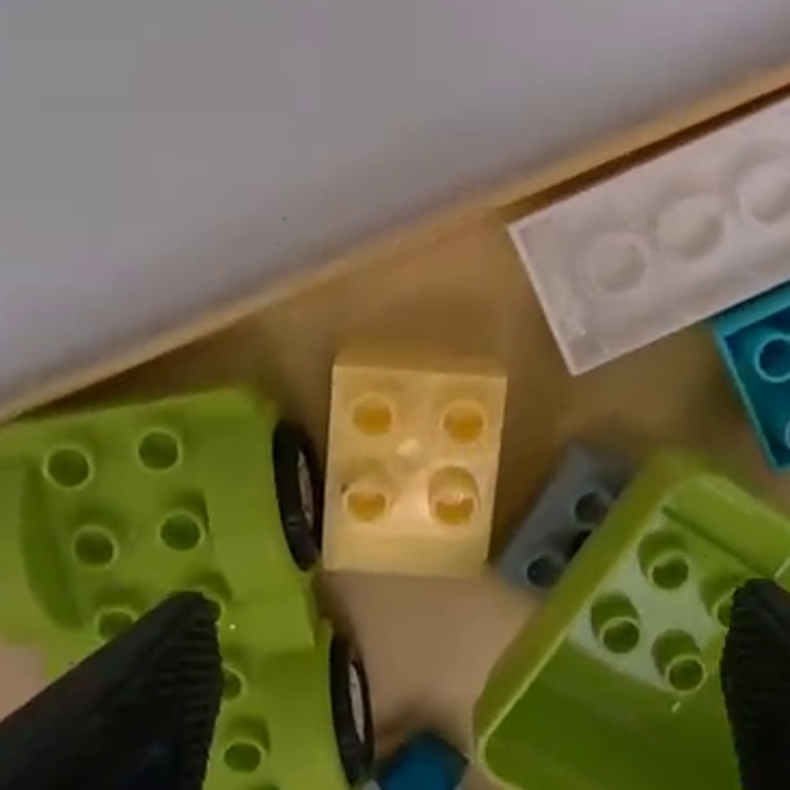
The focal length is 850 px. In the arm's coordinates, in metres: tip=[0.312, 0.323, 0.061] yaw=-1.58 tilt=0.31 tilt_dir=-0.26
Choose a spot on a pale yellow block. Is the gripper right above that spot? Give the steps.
Pale yellow block: at (417, 417)
Going straight down, the gripper lands at: (447, 453)
Error right in the picture ~ -0.005 m
Error up in the picture ~ 0.008 m
Picture right, in the arm's axes = (cos(yaw), sin(yaw)) = (cos(-1.58), sin(-1.58)) = (-0.009, -1.000)
Picture up, in the arm's axes = (-sin(yaw), cos(yaw)) = (1.000, -0.009)
Move = error right * picture right + error up * picture up = -0.005 * (-0.009, -1.000) + 0.008 * (1.000, -0.009) = (0.008, 0.005) m
Goal = tip + move = (0.312, 0.323) + (0.008, 0.005) = (0.320, 0.328) m
Length of the move = sqrt(0.008**2 + 0.005**2) = 0.009 m
Lined up (within 0.02 m)? 0.009 < 0.02, so yes
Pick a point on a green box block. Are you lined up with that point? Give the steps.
Green box block: at (598, 717)
Going straight down, the gripper lands at: (447, 453)
Error right in the picture ~ 0.027 m
Error up in the picture ~ -0.049 m
Picture right, in the arm's axes = (cos(yaw), sin(yaw)) = (cos(-1.58), sin(-1.58)) = (-0.009, -1.000)
Picture up, in the arm's axes = (-sin(yaw), cos(yaw)) = (1.000, -0.009)
Move = error right * picture right + error up * picture up = 0.027 * (-0.009, -1.000) + (-0.049) * (1.000, -0.009) = (-0.049, -0.027) m
Goal = tip + move = (0.312, 0.323) + (-0.049, -0.027) = (0.263, 0.296) m
Length of the move = sqrt((-0.049)**2 + (-0.027)**2) = 0.056 m
Lined up (within 0.02 m)? 0.056 >= 0.02, so no
